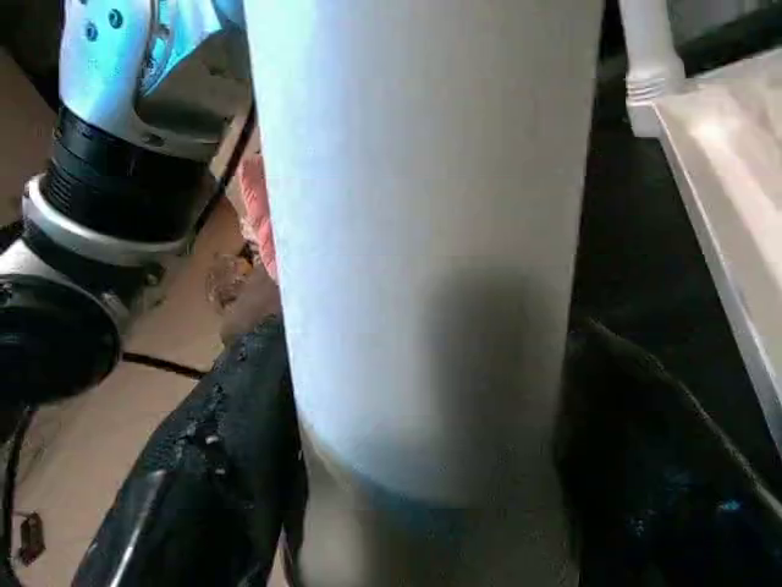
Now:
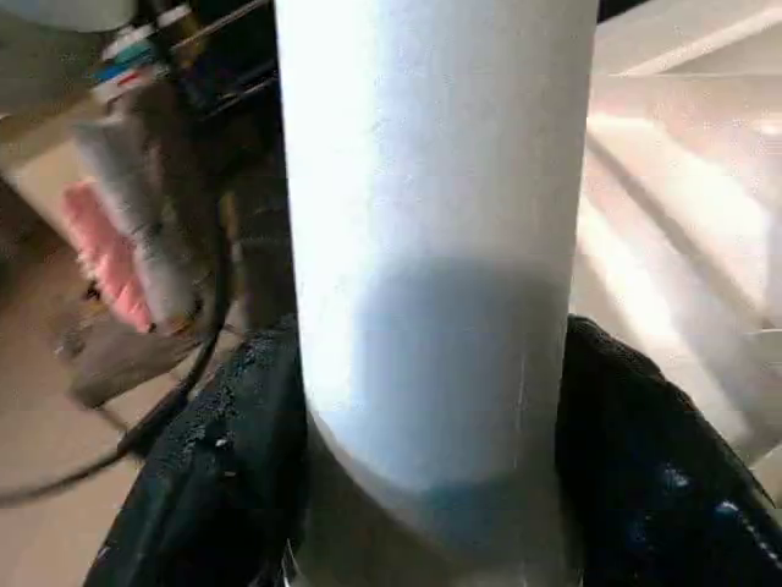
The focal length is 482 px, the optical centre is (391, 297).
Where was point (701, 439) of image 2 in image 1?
on the gripper
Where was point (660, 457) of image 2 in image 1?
on the gripper
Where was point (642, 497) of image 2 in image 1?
on the gripper
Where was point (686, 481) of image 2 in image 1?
on the gripper
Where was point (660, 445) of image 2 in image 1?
on the gripper
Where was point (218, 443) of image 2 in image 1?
on the gripper
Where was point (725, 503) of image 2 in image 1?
on the gripper
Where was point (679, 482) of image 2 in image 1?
on the gripper
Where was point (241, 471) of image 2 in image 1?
on the gripper
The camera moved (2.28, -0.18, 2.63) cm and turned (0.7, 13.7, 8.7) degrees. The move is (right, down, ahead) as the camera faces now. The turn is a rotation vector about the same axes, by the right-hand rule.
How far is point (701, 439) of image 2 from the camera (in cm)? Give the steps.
Same point in image 1: it moves with the camera, so can't triangulate
Depth by eye ≈ 6.2 cm
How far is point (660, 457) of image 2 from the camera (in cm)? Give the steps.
Same point in image 1: it moves with the camera, so can't triangulate
Depth by eye ≈ 6.2 cm
